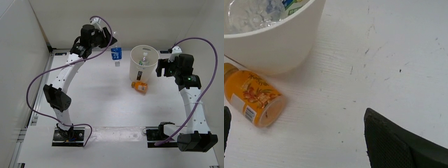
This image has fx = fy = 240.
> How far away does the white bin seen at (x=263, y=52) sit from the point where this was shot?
24.2 centimetres.
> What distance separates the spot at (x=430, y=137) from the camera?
43.6 centimetres.
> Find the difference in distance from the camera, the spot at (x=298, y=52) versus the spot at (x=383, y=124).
21.1 centimetres.
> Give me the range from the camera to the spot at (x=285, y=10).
31.2 centimetres.
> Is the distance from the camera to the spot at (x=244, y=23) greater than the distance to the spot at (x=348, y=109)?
No.
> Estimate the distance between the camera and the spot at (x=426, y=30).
46.7 centimetres.
